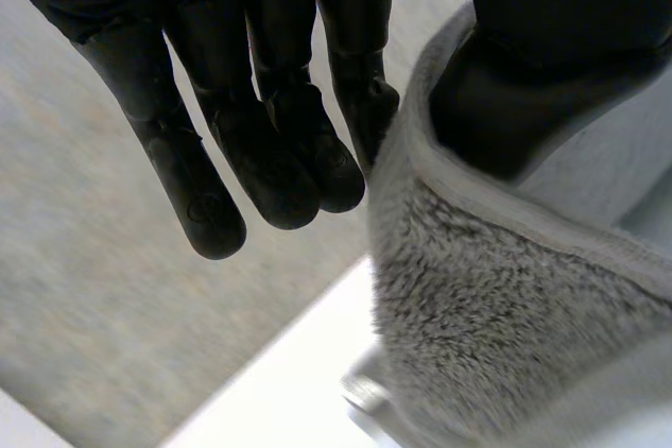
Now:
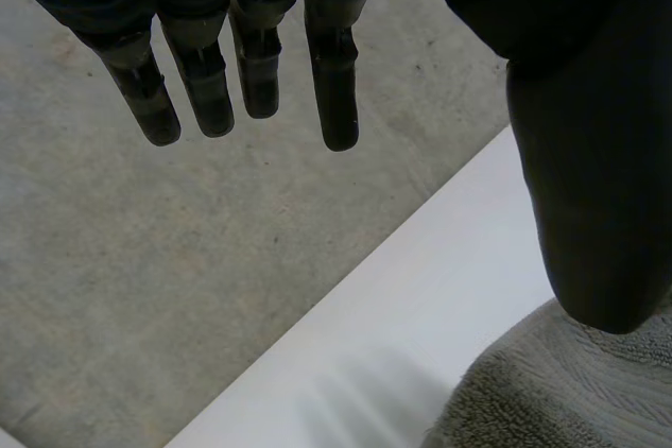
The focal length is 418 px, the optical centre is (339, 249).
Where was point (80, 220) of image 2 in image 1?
[106, 250]
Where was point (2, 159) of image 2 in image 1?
[46, 201]
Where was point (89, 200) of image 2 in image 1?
[114, 233]
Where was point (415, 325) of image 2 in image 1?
[374, 336]
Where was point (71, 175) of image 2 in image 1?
[100, 214]
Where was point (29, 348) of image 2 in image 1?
[62, 355]
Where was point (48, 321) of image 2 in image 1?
[78, 332]
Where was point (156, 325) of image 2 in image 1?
[166, 336]
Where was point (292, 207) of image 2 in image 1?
[279, 238]
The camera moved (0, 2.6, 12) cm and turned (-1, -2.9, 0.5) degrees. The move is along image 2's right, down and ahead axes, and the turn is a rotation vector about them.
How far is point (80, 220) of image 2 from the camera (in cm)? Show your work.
Same point in image 1: (106, 250)
Lens distortion: small
With the camera's turn undone = (106, 250) rotated by (1, 2.9, -0.5) degrees = (133, 245)
Shift in x = 133 - 80 = 53 px
Pixels from centre = 133 - 339 = -206 px
Depth = (focal length · move right - pixels from centre · move ahead) / shift = (418 · 0 - (-206) · 12) / 53 = (0 - (-2472)) / 53 = 2472 / 53 = 46.6 cm
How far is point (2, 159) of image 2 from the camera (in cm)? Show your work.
Same point in image 1: (46, 201)
Lens distortion: small
With the camera's turn undone = (46, 201) rotated by (1, 2.9, -0.5) degrees = (76, 198)
Shift in x = 76 - 2 = 74 px
Pixels from centre = 76 - 339 = -263 px
Depth = (focal length · move right - pixels from centre · move ahead) / shift = (418 · 0 - (-263) · 12) / 74 = (0 - (-3156)) / 74 = 3156 / 74 = 42.6 cm
